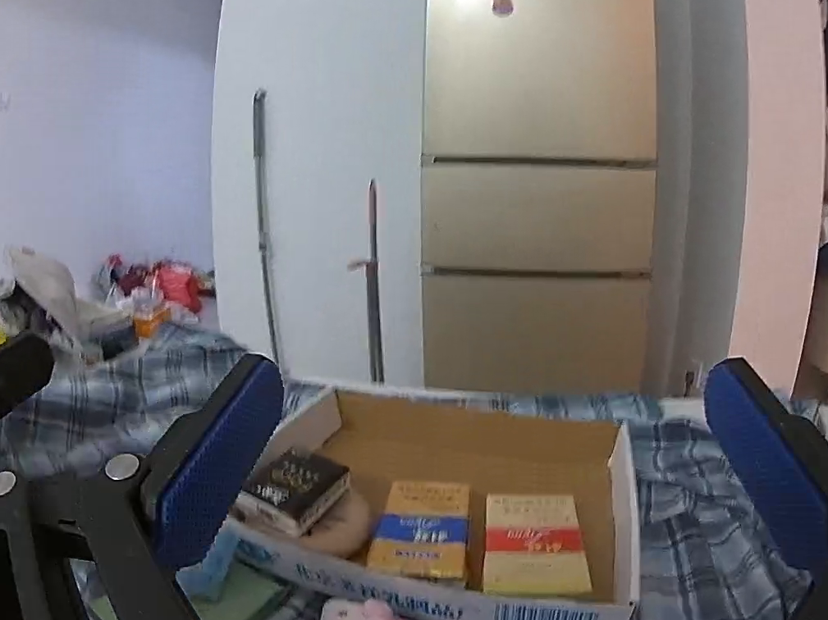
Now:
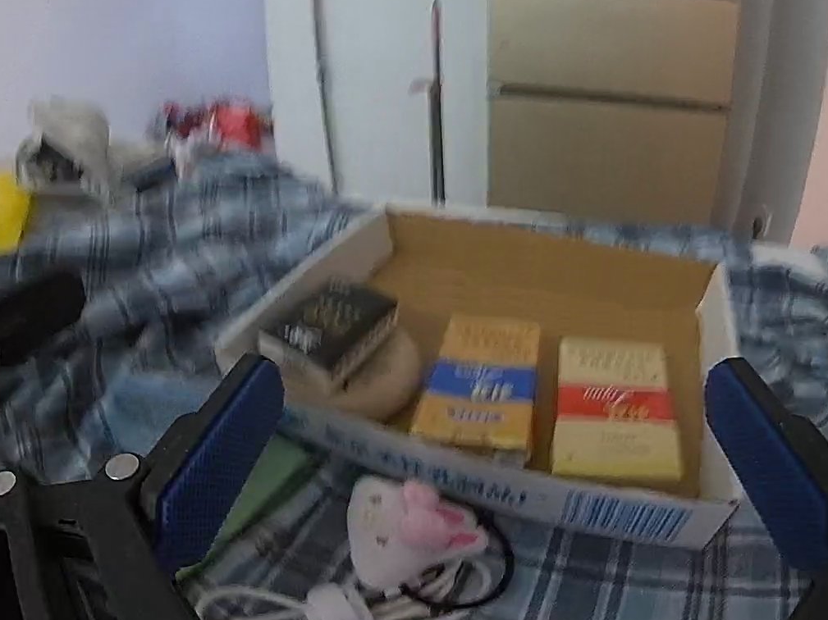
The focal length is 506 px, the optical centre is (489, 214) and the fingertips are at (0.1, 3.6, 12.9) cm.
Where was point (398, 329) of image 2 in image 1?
[350, 489]
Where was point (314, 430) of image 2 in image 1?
[286, 565]
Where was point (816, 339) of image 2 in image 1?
[716, 474]
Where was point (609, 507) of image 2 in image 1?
[532, 613]
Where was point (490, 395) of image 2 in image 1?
[429, 539]
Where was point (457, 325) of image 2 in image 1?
[399, 486]
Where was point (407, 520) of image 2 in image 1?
out of view
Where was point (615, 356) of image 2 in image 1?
[533, 504]
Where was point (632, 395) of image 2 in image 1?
[548, 533]
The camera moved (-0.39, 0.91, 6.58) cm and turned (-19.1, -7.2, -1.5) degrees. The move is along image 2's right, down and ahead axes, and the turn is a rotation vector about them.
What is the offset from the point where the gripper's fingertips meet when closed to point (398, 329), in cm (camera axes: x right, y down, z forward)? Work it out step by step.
In image 1: (350, 489)
Lens distortion: too large to triangulate
Depth ≈ 27.1 cm
Right of the camera ≈ -5.0 cm
Down from the camera ≈ 6.3 cm
From the fingertips = (right, down, depth) - fingertips = (-5.0, 6.3, 27.1) - (0.1, 3.6, 12.9) = (-5.1, 2.7, 14.2) cm
Would closing now pinch that exact spot? no
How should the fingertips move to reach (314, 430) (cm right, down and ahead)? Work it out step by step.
In image 1: (286, 565)
Lens distortion: too large to triangulate
Depth ≈ 20.5 cm
Right of the camera ≈ -7.9 cm
Down from the camera ≈ 9.8 cm
From the fingertips = (right, down, depth) - fingertips = (-7.9, 9.8, 20.5) - (0.1, 3.6, 12.9) = (-8.0, 6.2, 7.6) cm
Would closing now pinch that exact spot? no
